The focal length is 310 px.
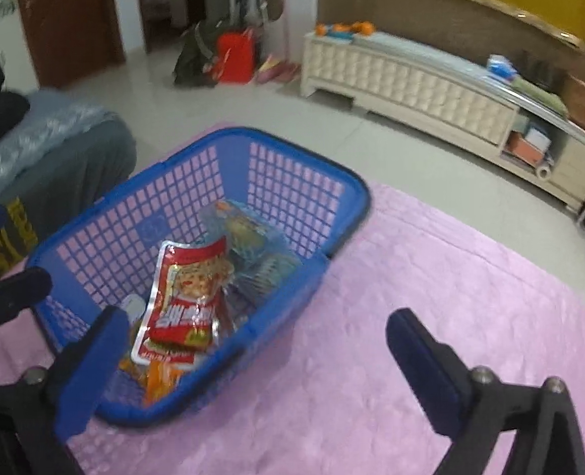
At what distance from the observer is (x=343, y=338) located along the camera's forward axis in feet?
0.858

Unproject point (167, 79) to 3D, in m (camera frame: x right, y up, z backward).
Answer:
(-0.733, 0.951, -1.570)

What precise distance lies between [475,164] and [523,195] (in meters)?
0.261

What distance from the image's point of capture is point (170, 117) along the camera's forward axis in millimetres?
1271

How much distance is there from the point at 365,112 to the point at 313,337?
129.4 centimetres

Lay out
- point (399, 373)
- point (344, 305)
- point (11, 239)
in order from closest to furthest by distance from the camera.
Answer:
point (399, 373) → point (344, 305) → point (11, 239)

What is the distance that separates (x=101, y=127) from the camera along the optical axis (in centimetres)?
61.0

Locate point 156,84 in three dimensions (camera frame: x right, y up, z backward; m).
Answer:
(-0.784, 0.901, -1.528)

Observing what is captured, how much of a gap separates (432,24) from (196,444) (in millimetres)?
1690

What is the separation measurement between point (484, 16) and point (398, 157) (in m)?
0.887

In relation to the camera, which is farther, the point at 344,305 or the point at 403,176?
the point at 403,176

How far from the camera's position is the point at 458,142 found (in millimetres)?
1150

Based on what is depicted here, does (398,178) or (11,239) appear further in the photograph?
(398,178)

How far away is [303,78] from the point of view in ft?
4.403

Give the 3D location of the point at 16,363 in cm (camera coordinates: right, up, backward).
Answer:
(-27.4, -13.7, -19.9)

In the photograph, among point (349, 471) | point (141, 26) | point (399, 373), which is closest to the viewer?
point (349, 471)

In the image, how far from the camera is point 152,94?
144.0cm

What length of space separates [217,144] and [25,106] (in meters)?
0.834

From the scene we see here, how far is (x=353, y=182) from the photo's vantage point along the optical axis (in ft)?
0.730

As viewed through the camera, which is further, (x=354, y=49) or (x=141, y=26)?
(x=141, y=26)

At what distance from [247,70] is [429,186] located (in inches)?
42.42

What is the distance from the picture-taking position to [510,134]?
1.008 metres

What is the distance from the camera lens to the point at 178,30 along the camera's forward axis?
239.2cm
